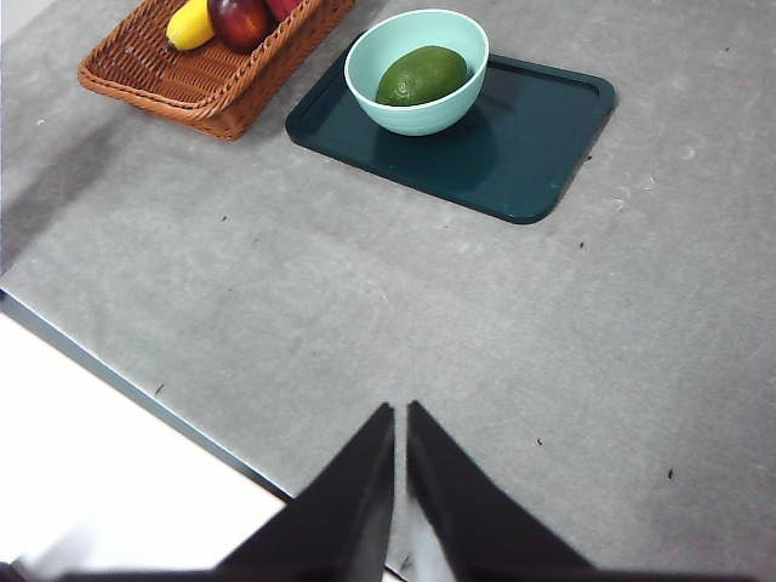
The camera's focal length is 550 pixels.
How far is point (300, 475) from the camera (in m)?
0.353
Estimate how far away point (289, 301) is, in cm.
42.2
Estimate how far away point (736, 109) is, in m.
0.438
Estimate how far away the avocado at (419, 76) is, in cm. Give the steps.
Real size ≈ 7.6 cm
Edges: (378, 90), (465, 61)
Size in the image = √((465 - 378)² + (90 - 61)²) = 92 px
Depth = focal length × real size / size in the image = 550 × 7.6 / 92 = 45.4 cm
